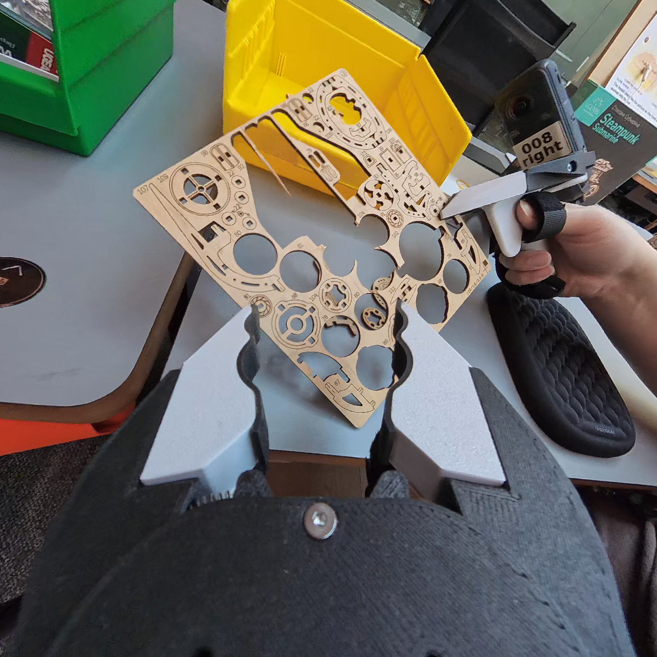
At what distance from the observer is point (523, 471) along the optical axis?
0.061 m

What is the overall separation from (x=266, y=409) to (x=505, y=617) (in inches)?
5.29

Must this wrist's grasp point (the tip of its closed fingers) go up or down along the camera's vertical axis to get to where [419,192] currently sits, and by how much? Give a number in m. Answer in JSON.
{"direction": "up", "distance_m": 0.082}

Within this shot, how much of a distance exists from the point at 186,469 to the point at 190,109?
382mm

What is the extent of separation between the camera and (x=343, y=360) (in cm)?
17.1

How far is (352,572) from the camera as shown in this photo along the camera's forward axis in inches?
1.73

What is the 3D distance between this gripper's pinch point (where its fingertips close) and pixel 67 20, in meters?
0.220

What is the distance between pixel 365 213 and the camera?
0.180 m

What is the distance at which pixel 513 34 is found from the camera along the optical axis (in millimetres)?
966

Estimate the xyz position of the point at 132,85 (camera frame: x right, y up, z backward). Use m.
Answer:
(-0.185, 0.230, -0.261)

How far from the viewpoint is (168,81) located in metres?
0.316

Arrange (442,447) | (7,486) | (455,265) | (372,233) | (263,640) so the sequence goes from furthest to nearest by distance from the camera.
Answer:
(7,486)
(455,265)
(372,233)
(442,447)
(263,640)

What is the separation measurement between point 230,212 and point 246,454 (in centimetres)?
13.5

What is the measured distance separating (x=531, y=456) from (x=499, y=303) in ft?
0.896

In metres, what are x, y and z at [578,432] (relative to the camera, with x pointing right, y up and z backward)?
(0.203, -0.084, -0.224)

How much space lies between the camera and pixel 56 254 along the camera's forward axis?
0.167 m

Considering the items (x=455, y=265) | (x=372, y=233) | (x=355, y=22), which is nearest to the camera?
(x=372, y=233)

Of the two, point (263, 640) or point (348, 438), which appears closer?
point (263, 640)

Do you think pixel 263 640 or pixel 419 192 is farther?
pixel 419 192

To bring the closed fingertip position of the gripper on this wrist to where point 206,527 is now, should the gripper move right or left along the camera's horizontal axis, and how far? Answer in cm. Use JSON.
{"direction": "left", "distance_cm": 2.1}

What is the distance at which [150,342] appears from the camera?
163 mm

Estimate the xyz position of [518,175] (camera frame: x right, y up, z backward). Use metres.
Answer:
(0.135, 0.109, -0.196)

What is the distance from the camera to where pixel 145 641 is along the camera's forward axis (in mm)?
38

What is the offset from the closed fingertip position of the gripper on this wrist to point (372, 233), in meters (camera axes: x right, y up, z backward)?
(0.047, 0.088, -0.143)

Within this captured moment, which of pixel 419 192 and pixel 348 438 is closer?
pixel 348 438

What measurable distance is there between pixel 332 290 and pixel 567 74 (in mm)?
5307

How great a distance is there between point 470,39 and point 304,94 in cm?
135.4
